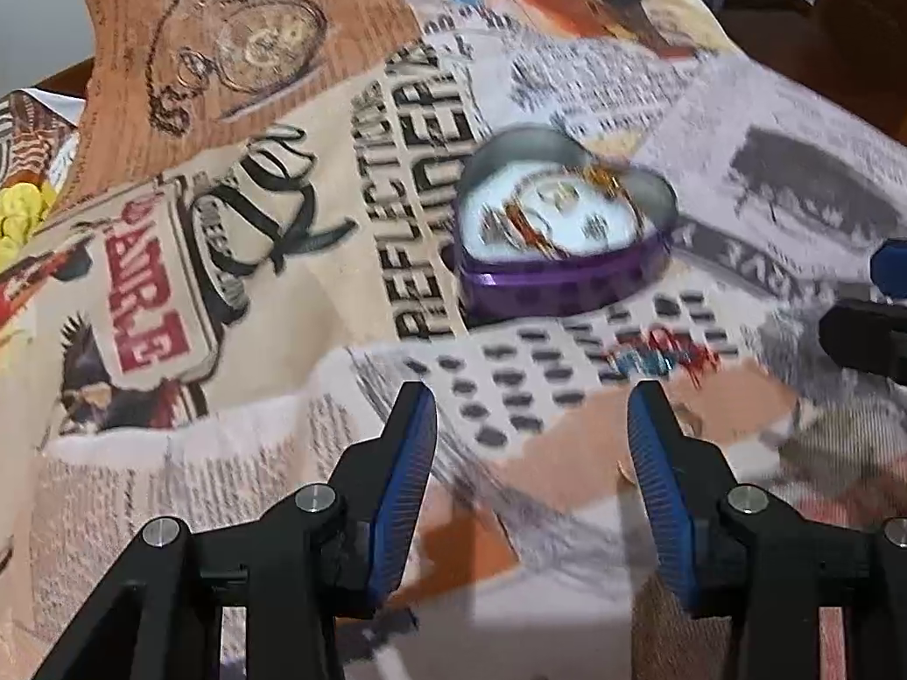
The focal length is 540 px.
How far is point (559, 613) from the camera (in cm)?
12.7
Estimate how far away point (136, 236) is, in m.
0.243
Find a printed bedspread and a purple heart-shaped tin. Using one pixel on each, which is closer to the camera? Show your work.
Printed bedspread: pixel (252, 257), depth ≈ 26.3 cm
Purple heart-shaped tin: pixel (563, 241), depth ≈ 22.2 cm
Depths: 22.2 < 26.3
Answer: purple heart-shaped tin
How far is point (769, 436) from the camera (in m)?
0.173
